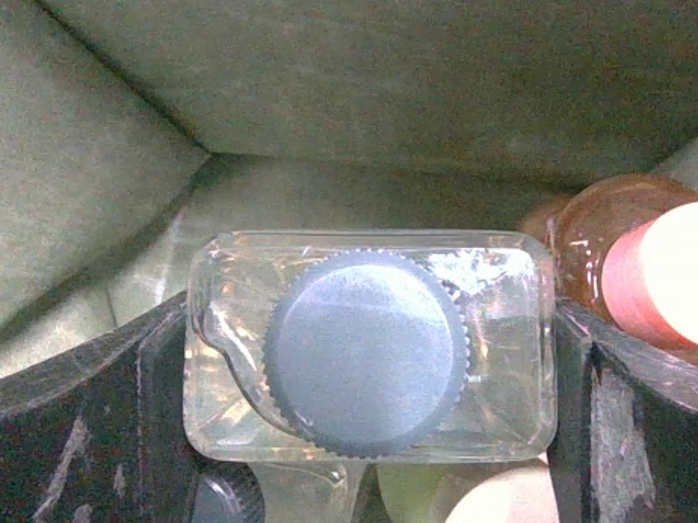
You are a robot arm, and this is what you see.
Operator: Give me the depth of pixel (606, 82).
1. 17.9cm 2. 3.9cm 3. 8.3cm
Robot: 1.
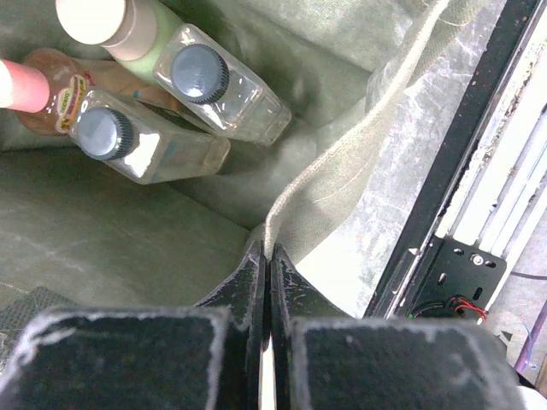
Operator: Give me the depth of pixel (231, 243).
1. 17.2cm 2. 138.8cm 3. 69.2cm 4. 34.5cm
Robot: 4.
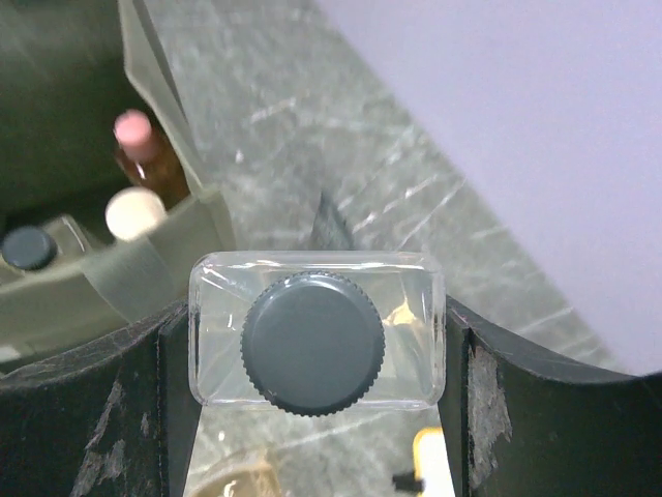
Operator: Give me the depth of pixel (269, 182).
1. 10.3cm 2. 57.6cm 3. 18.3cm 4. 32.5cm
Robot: 2.
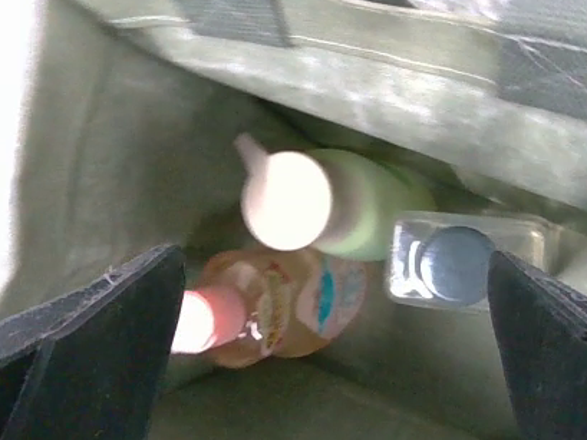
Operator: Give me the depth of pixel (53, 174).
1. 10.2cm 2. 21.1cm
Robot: 2.
